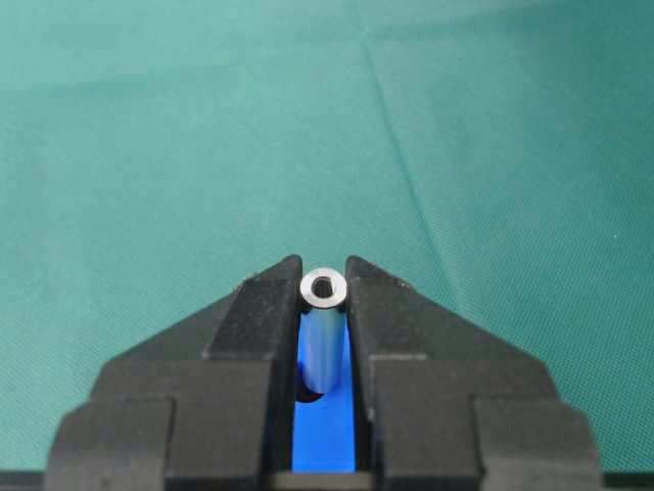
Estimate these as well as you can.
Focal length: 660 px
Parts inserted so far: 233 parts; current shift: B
**Question:** Need to know how much deeper point (x=189, y=39) is than the shaft at pixel (x=322, y=332). [m]
**Answer:** 0.181

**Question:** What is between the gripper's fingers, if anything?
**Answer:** A silvery cylinder with a hole in its end

**Question:** Along the viewing direction, how far away is point (x=314, y=141) in m?
**Answer:** 0.299

**Question:** What's the depth to point (x=319, y=452) in m?
**Answer:** 0.188

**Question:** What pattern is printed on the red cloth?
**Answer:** The cloth is green rather than red, and it is plain with no printed pattern.

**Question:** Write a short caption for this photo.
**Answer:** Robot gripper above a green cloth

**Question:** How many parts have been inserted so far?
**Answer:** So far, 233 parts have been inserted.

